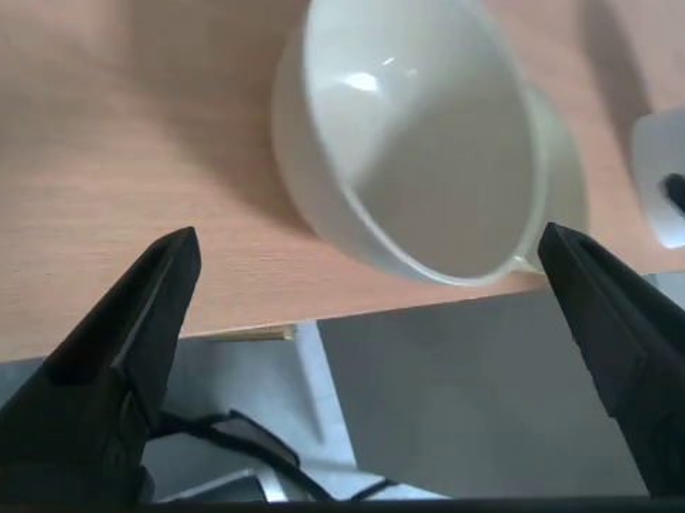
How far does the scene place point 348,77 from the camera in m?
0.240

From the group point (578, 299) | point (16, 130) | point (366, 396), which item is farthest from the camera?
point (366, 396)

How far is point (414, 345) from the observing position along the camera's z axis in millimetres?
761

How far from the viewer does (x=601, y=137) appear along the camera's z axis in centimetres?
48.4

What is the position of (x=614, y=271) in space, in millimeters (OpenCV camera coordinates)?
(61, 3, 104)

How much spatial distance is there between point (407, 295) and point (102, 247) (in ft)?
0.506

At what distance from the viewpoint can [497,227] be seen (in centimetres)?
22.3

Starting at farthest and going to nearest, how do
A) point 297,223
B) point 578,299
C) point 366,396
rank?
point 366,396
point 297,223
point 578,299

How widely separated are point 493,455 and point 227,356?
0.540 meters

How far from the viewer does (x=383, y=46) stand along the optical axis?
22.9 cm

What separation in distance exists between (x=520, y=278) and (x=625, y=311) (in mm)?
244

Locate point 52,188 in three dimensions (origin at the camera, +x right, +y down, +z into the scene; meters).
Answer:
(-0.101, -0.024, 0.158)

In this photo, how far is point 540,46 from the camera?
431 millimetres

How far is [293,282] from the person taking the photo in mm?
213

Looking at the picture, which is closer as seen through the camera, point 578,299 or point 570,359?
point 578,299

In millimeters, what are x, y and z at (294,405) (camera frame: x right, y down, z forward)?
(-109, 338, 1037)

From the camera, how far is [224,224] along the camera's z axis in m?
0.197

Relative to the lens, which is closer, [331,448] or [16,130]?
[16,130]

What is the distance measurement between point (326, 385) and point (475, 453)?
1.543 feet

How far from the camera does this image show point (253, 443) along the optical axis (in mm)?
767

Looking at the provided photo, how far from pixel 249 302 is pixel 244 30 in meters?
0.129

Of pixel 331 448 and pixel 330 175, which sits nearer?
pixel 330 175

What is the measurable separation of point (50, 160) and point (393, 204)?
0.156 m
